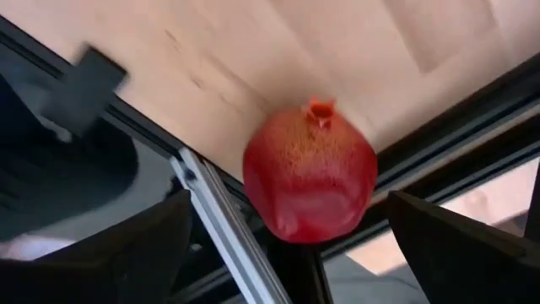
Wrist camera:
(1) teleop check: sideways distance from claw to the red pomegranate seen at (x=311, y=172), in cm? Format: JSON Count right as positive.
Solution: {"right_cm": 1.3}
(2) if the hand moves 5cm straight ahead, does it still fall short of the red pomegranate seen at (x=311, y=172)
Format: JSON
Solution: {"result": false}
